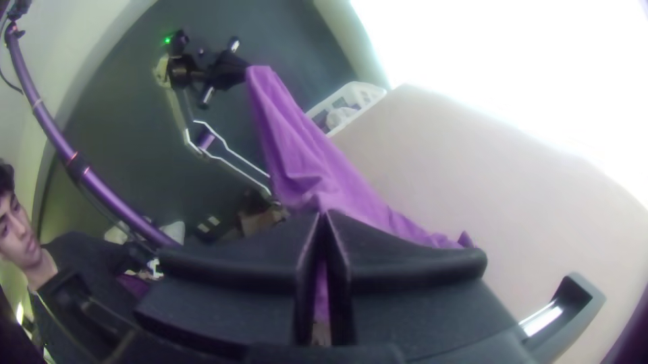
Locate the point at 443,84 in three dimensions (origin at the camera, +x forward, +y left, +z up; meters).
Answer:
(0.921, -0.541, 0.319)

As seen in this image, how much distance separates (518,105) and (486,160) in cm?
29.0

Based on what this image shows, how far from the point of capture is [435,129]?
0.669 m

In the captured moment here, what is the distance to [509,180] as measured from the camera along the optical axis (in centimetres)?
40.9

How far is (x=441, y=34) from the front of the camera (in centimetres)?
71.9

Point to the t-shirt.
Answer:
(304,155)

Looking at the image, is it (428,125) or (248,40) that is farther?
(248,40)

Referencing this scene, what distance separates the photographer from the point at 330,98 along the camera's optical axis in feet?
4.209

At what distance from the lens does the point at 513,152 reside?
1.465ft

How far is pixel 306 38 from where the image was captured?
5.381 ft

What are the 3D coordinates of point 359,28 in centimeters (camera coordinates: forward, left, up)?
(126.2, -21.3, 77.3)

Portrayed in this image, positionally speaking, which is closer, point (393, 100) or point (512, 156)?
point (512, 156)

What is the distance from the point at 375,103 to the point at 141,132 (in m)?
1.917

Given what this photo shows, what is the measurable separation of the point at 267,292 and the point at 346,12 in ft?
4.948

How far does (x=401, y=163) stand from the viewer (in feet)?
2.127

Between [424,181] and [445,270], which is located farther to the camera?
[424,181]

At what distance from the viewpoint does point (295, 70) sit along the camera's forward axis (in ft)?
5.675

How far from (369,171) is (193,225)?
86.07 inches
